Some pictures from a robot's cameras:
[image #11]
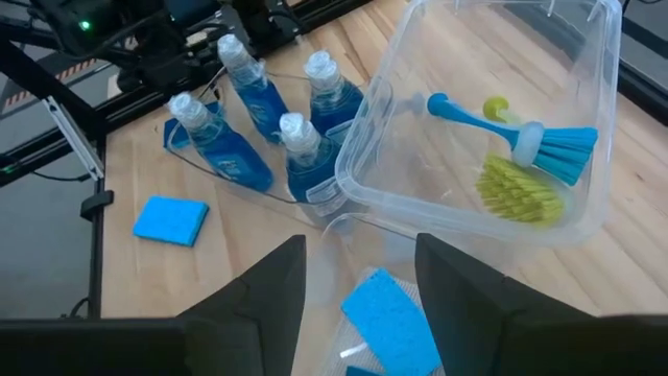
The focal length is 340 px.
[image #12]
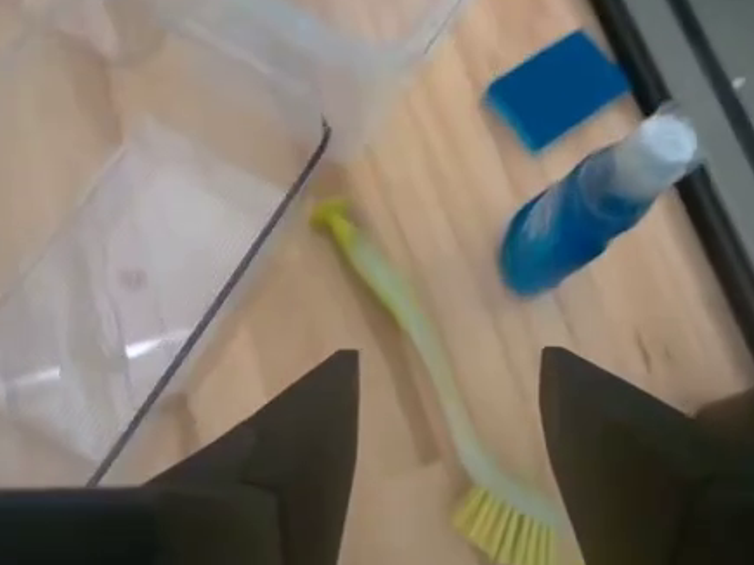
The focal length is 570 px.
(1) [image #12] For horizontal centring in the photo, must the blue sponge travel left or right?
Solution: left
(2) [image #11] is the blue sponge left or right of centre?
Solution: left
